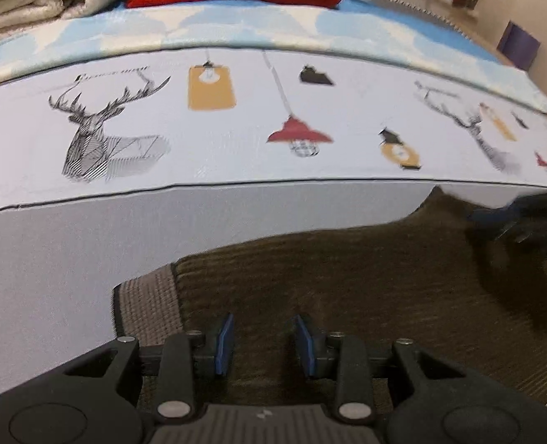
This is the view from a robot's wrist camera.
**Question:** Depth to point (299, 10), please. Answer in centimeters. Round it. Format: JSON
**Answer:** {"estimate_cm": 62}

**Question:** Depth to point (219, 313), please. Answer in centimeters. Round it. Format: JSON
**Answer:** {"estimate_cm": 17}

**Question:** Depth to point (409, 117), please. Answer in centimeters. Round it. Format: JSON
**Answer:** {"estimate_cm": 43}

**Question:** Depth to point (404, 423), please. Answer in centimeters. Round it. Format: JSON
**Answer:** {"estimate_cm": 5}

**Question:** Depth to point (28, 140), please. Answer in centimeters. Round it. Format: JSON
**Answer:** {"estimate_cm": 28}

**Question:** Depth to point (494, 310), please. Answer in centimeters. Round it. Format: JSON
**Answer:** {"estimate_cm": 23}

